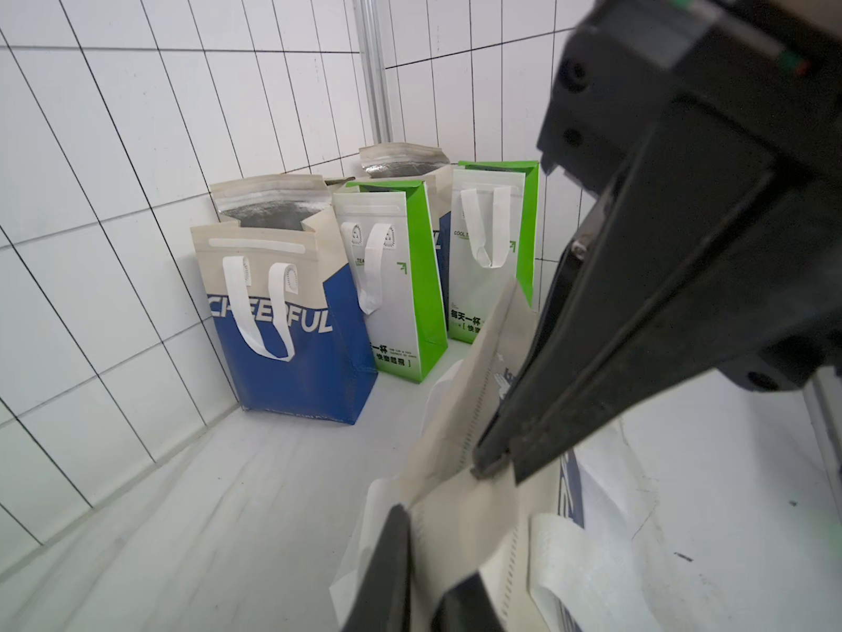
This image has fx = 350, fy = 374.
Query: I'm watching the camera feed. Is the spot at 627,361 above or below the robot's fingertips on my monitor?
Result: above
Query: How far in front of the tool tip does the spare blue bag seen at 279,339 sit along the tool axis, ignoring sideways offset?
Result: approx. 329 mm
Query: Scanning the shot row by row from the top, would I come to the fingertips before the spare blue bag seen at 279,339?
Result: no
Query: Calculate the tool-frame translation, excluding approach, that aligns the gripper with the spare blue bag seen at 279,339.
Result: left: 166 mm / down: 140 mm
